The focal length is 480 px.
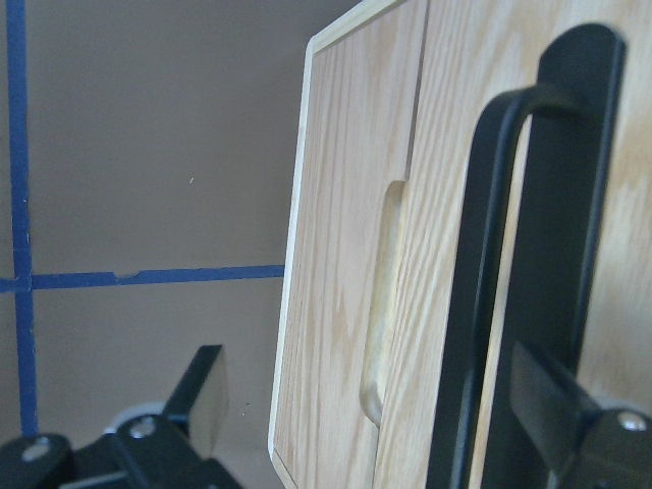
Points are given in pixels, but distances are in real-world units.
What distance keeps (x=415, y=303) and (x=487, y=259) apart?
87 mm

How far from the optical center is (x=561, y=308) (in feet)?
0.455

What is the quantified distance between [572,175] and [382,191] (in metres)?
0.118

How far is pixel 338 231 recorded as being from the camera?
295 millimetres

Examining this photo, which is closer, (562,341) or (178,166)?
(562,341)

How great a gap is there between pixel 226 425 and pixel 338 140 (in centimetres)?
24.1

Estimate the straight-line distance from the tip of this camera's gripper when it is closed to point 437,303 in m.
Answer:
0.056

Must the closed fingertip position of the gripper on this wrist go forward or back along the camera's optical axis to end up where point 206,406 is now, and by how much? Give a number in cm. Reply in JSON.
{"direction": "back", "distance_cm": 3.8}

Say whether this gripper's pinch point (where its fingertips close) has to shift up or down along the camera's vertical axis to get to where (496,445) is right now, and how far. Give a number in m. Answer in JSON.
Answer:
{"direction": "down", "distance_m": 0.027}

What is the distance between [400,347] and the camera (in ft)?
0.741

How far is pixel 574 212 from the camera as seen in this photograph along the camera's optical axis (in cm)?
13.8

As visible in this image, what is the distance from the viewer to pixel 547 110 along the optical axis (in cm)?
13.9

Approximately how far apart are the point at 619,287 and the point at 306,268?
9.17 inches

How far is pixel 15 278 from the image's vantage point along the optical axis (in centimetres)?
30.7

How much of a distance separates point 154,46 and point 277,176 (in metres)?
0.122

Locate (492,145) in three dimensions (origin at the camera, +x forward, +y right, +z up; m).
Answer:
(0.133, 0.044, 0.027)

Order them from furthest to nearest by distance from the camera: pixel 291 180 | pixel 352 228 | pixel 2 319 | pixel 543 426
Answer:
pixel 291 180 > pixel 2 319 > pixel 352 228 > pixel 543 426

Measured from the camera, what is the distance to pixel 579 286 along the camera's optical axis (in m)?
0.135

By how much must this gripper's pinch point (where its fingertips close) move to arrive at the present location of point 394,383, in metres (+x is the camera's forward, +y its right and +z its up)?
(0.070, 0.018, -0.029)

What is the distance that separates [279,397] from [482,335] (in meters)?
0.271

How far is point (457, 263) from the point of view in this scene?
143mm

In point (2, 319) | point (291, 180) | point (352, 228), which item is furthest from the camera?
point (291, 180)

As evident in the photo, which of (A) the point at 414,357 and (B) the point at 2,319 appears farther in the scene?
(B) the point at 2,319

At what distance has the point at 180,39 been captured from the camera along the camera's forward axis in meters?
0.327

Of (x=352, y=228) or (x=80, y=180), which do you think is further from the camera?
(x=80, y=180)

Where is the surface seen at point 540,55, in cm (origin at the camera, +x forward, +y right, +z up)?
(16.0, 6.9, 6.3)

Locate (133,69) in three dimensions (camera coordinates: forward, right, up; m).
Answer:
(0.318, -0.134, 0.116)
